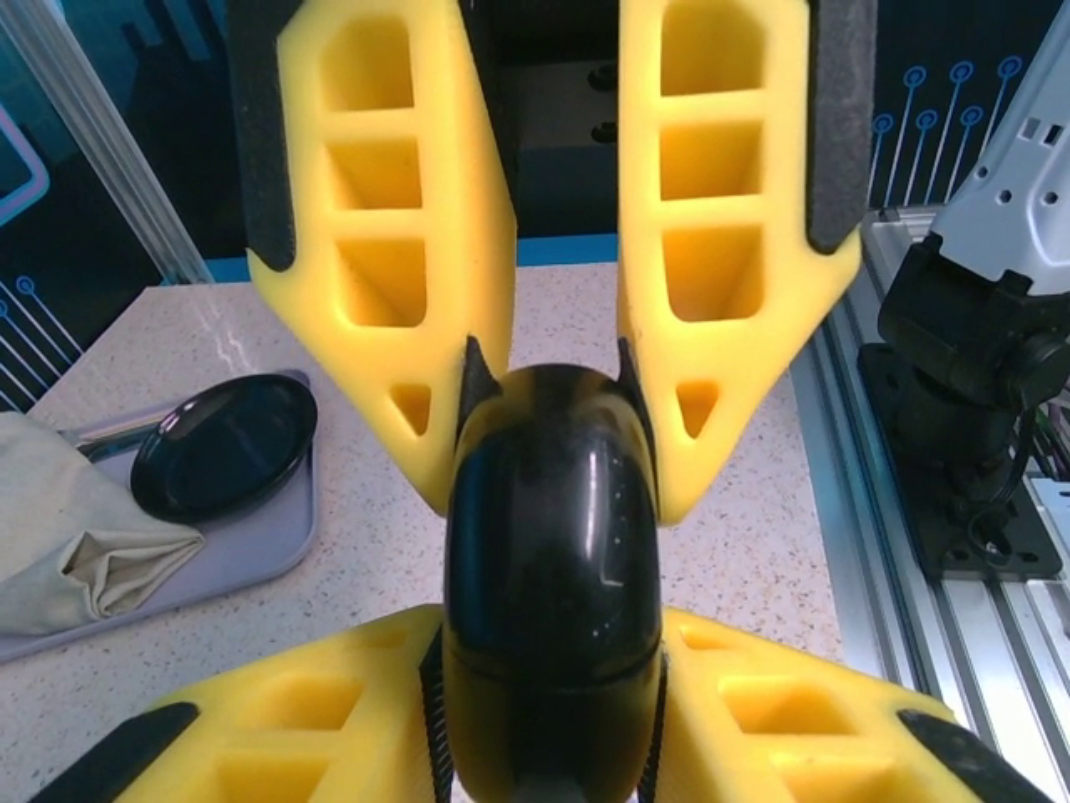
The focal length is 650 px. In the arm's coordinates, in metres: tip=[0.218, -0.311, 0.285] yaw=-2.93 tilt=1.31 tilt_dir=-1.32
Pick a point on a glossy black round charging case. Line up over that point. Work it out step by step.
Glossy black round charging case: at (552, 567)
Spot straight below the gripper: (543, 639)
Gap right in the image ≈ 0.006 m
Gap up in the image ≈ -0.011 m (measured parallel to the ground, though from here the point appears above the landing spot)
Image right, in the arm's axes = (cos(yaw), sin(yaw)) = (cos(-2.93), sin(-2.93)) = (-0.978, -0.210)
Image up, in the arm's axes = (-sin(yaw), cos(yaw)) = (0.210, -0.978)
Move = gap right * image right + gap up * image up = 0.006 * (-0.978, -0.210) + (-0.011) * (0.210, -0.978) = (-0.008, 0.009) m
Target = tip + move = (0.218, -0.311) + (-0.008, 0.009) = (0.210, -0.302) m
Length of the move = sqrt((-0.008)^2 + 0.009^2) = 0.012 m
Lined up before moving (within 0.02 m)? 0.012 < 0.02, so yes
